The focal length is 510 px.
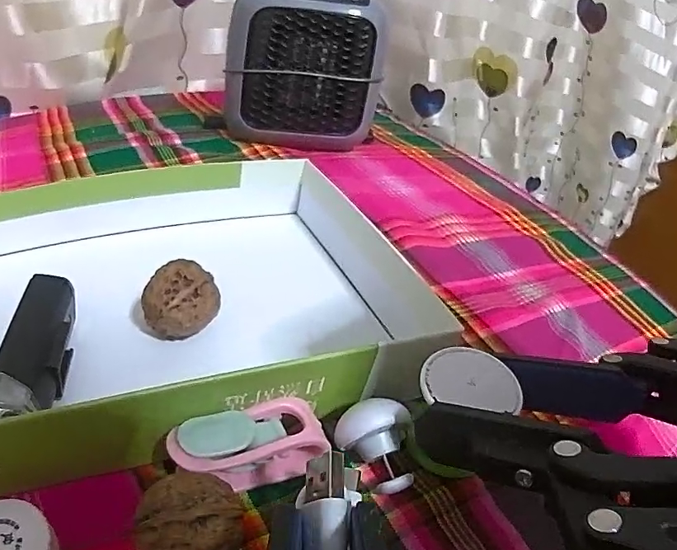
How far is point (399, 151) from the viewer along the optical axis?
0.446m

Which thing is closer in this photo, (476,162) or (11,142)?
(11,142)

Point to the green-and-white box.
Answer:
(77,439)

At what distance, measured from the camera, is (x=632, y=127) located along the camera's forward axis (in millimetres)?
747

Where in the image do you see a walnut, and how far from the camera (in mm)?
(180, 301), 182 mm

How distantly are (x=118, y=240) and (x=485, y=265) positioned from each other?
20.5 centimetres

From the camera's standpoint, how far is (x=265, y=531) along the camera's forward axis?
0.443 ft

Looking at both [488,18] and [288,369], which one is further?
[488,18]

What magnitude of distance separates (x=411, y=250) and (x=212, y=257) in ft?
0.371

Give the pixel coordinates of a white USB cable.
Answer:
[324, 538]

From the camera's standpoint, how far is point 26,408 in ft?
0.414

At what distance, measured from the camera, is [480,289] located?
0.269 m

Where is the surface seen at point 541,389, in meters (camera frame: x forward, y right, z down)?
(0.155, 0.067, 0.035)

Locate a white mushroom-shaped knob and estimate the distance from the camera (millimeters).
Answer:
(375, 435), 152 millimeters

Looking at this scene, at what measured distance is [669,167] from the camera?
82.8cm

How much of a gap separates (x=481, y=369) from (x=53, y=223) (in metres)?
0.210

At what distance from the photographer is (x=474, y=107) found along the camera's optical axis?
68.4 cm

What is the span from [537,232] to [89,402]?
12.86 inches

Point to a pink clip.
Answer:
(242, 444)

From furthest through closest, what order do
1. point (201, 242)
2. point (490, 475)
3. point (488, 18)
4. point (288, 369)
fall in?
point (488, 18)
point (201, 242)
point (288, 369)
point (490, 475)

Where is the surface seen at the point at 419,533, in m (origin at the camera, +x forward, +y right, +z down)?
(0.142, 0.026, 0.080)

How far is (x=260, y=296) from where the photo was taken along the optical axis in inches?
8.88
